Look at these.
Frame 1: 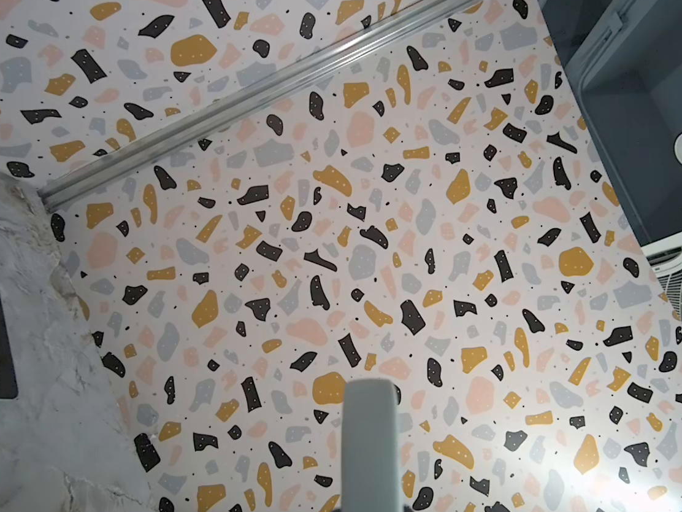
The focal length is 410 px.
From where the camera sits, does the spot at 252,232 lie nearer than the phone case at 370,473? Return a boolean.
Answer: false
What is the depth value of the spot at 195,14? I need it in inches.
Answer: 23.8
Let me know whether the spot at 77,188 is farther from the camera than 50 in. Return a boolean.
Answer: false
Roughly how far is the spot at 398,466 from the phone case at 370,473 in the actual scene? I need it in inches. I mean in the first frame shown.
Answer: 0.2
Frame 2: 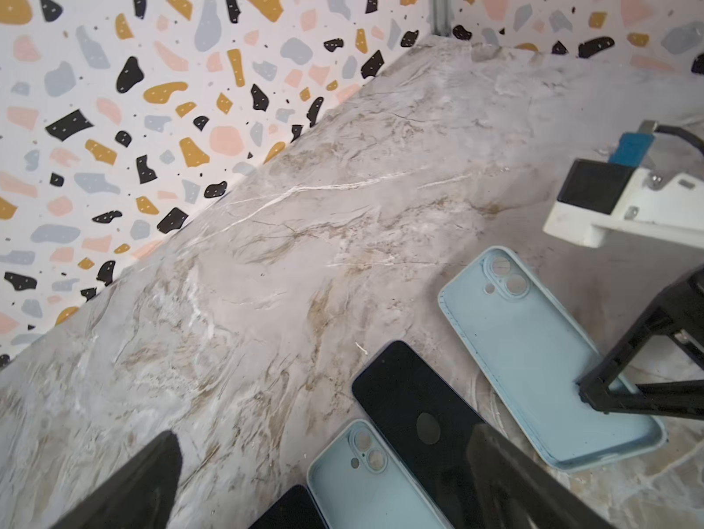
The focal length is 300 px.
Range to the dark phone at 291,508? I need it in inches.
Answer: 9.6
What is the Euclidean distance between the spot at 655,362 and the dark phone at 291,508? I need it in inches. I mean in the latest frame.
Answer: 12.3
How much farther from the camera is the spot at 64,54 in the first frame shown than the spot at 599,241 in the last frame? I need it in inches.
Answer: 14.6
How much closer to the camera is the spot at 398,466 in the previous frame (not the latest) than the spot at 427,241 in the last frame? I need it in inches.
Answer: 11.6
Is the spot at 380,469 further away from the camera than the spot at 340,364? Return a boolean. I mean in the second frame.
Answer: false
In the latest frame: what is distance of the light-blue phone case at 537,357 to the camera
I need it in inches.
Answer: 9.3
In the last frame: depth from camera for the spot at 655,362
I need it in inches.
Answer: 9.8
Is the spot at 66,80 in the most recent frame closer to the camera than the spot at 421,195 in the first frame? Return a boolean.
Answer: true
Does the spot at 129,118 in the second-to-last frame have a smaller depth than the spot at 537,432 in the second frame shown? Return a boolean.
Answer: false
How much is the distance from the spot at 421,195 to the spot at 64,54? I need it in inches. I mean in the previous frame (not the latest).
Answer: 21.7
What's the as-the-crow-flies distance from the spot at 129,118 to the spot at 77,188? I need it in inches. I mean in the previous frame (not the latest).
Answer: 6.3
